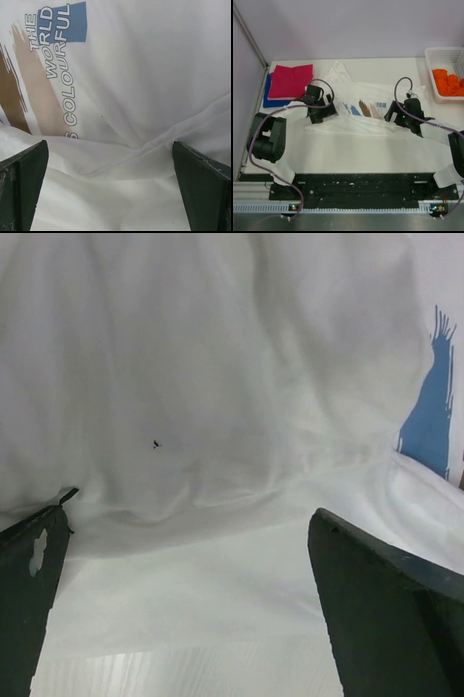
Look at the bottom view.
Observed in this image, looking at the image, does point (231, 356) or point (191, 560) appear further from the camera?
point (191, 560)

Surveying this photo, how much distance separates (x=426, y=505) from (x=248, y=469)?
4.51 inches

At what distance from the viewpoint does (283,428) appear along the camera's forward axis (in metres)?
0.165

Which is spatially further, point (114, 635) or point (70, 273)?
point (114, 635)

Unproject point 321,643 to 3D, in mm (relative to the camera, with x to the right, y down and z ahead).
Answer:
(53, 107, 258)

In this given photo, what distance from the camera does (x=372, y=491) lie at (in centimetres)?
20.2

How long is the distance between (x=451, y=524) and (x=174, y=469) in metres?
0.169

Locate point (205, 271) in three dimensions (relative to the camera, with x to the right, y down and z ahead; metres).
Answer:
(-0.009, -0.061, 0.130)

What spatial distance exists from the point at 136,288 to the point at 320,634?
0.690 ft

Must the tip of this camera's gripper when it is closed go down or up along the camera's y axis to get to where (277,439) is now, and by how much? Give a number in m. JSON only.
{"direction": "up", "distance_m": 0.029}

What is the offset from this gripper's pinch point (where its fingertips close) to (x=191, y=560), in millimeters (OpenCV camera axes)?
(0, 21, 29)

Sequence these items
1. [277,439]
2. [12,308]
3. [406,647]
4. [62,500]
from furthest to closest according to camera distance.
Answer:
[277,439] → [62,500] → [12,308] → [406,647]

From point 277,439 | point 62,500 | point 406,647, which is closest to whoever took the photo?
point 406,647

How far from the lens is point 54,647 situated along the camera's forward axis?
0.166 metres

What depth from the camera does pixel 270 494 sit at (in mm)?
175

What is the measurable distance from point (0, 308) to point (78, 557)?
0.090 m

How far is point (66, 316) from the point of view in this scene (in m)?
0.119

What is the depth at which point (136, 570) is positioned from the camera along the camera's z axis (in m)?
0.167

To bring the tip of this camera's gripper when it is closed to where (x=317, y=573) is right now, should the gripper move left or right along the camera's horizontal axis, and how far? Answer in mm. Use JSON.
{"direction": "right", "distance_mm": 46}

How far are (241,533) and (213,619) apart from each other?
0.161 feet

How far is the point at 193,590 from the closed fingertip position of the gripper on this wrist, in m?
0.052

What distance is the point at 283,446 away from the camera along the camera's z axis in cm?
16.8

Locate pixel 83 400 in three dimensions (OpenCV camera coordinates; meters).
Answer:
(-0.048, -0.021, 0.131)

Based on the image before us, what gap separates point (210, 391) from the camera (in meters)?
0.148

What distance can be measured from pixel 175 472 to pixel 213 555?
4.7 cm

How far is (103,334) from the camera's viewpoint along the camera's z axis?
0.415 feet

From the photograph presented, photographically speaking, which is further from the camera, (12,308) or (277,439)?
(277,439)
